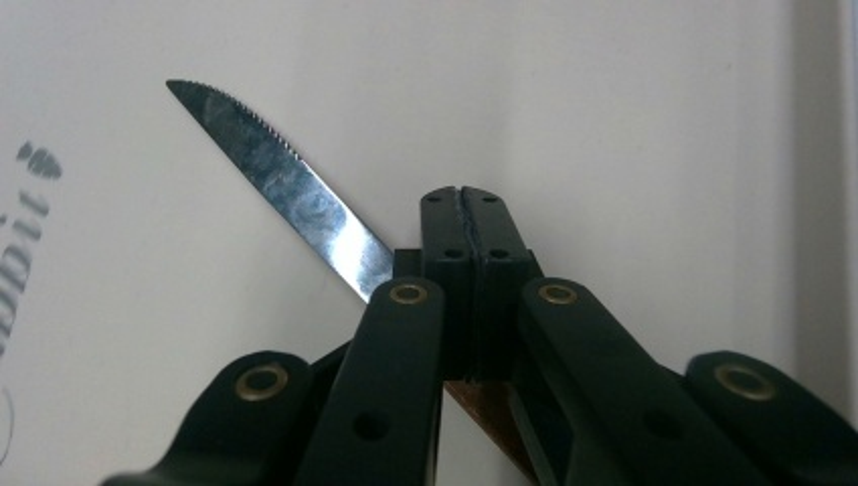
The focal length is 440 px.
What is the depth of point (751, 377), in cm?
6.1
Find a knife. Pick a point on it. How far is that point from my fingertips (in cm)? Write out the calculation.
Where the fingertips would meet: at (468, 251), depth ≈ 11.2 cm
Knife: at (288, 191), depth ≈ 12.3 cm
Forward = object depth − fingertip depth = 12.3 − 11.2 = 1.1 cm
Right of the fingertips ≈ -4.9 cm
Down from the fingertips ≈ -1.7 cm
Straight-line distance = √(forward² + right² + down²) = √(1.1² + (-4.9)² + (-1.7)²) = 5.3 cm
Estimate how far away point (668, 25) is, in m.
0.113
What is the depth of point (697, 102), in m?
0.108
